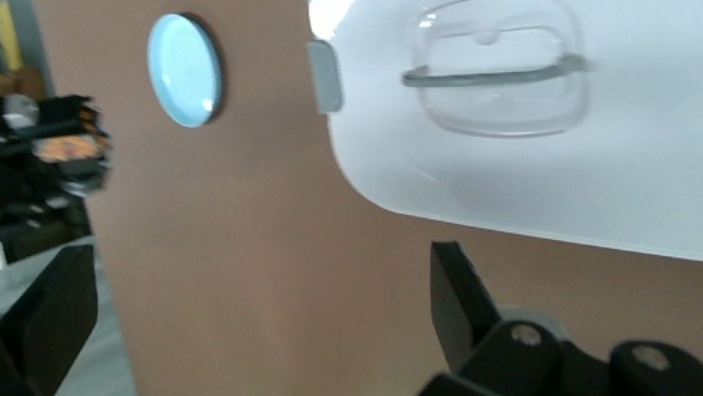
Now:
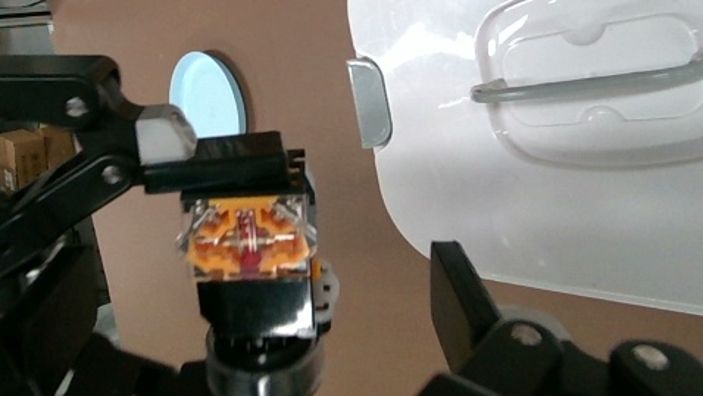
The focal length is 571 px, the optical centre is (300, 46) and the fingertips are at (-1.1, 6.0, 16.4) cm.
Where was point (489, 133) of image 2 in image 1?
[416, 106]
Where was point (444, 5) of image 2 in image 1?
[387, 3]
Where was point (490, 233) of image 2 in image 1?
[415, 182]
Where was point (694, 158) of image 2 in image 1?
[552, 131]
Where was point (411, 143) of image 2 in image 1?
[358, 111]
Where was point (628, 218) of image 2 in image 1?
[508, 172]
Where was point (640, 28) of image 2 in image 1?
[523, 35]
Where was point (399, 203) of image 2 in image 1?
[348, 158]
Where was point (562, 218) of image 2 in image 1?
[465, 171]
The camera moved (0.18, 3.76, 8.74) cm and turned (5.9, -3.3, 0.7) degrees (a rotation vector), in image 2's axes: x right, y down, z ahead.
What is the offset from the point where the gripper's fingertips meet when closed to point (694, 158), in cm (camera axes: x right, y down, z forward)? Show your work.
In image 1: (552, 131)
Lens distortion: small
Corrected for the turn = (552, 131) rotated by (-5.9, 3.3, -0.7) degrees = (600, 192)
Disparity in x = 600 - 694 = -94 px
Pixels from centre = 600 - 300 = 300 px
Depth = (focal length * move right - pixels from centre * move ahead) / disparity = (571 * 0.18 - 300 * 8.74) / (-94) = (102.78 - 2622) / (-94) = -2519.22 / (-94) = 26.8 cm
Right of the camera ≈ 18.8 cm
Down from the camera ≈ 5.3 cm
Offset = (right, down, depth) - fingertips = (18.8, 5.3, 26.8) - (-1.1, 6.0, 16.4) = (19.9, -0.7, 10.4) cm
Would the fingertips close on that exact spot? no
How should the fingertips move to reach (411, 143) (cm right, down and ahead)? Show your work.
In image 1: (358, 111)
Lens distortion: small
Corrected for the turn = (358, 111) rotated by (-5.9, 3.3, -0.7) degrees = (394, 171)
Disparity in y = 171 - 143 = 28 px
Pixels from centre = 171 - 46 = 125 px
Depth = (focal length * move down - pixels from centre * move ahead) / disparity = (571 * 3.76 - 125 * 8.74) / 28 = (2146.96 - 1092.5) / 28 = 1054.46 / 28 = 37.7 cm
Right of the camera = (x - centre x) * depth / focal length = (411 - 300) * 37.7 / 571 = 7.3 cm
Down from the camera = (y - centre y) * depth / focal length = (143 - 46) * 37.7 / 571 = 6.4 cm
Offset = (right, down, depth) - fingertips = (7.3, 6.4, 37.7) - (-1.1, 6.0, 16.4) = (8.4, 0.4, 21.3) cm
Would the fingertips close on that exact spot? no
